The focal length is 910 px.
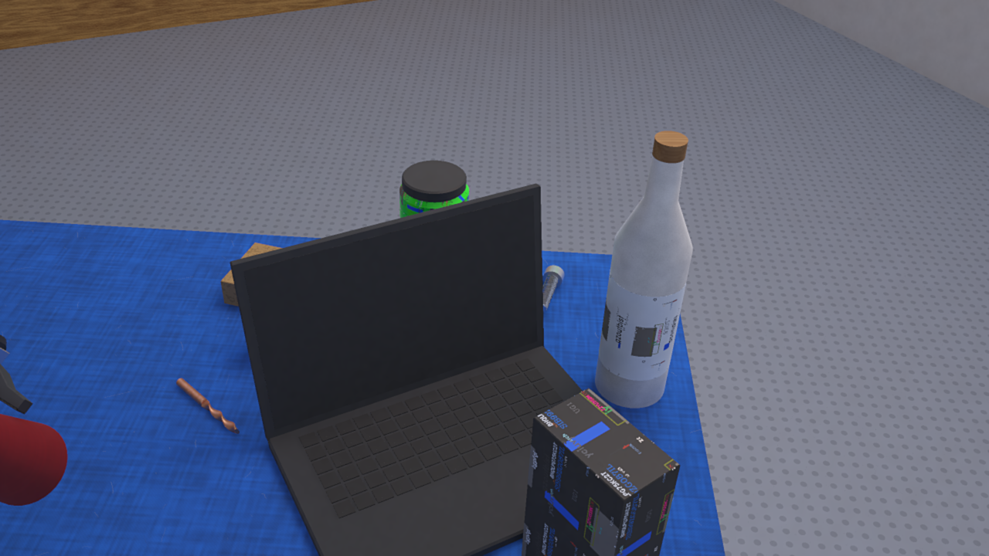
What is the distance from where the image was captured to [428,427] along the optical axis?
915mm

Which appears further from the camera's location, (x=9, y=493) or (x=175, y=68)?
(x=175, y=68)

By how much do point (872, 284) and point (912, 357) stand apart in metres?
0.329

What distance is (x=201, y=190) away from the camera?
9.967 ft

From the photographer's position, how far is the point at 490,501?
0.844 meters

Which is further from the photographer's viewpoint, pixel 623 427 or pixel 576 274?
pixel 576 274

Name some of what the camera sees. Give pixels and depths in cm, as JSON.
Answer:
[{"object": "bolt", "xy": [550, 283], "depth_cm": 110.6}, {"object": "bottle", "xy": [646, 285], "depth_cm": 87.0}]

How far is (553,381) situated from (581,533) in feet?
0.931

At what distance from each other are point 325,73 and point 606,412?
3.342m

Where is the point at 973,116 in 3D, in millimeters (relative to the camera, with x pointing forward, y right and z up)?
(3711, 1954, 661)

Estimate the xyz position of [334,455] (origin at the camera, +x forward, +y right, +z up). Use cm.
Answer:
(88.1, -15.5, -17.3)

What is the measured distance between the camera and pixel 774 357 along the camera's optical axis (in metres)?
2.460

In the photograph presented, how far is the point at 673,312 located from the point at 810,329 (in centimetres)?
181.4

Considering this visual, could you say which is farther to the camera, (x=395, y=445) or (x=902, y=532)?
(x=902, y=532)

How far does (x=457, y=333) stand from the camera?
95.7 centimetres

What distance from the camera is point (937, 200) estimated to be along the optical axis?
3.161 metres

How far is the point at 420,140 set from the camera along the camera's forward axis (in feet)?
11.057

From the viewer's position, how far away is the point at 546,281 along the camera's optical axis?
43.71 inches
